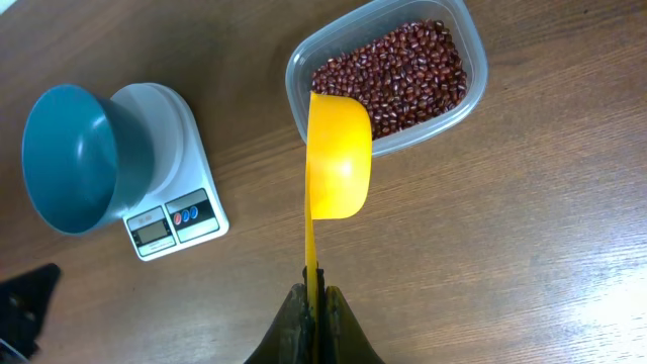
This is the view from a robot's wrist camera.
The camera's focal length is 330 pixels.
The bowl at [88, 161] is roughly 158 millimeters across.
The nearer to the camera, of the white scale and the yellow scoop, is the yellow scoop.
In this photo, of the bowl at [88, 161] and the container at [371, 20], the one closer to the camera is the container.
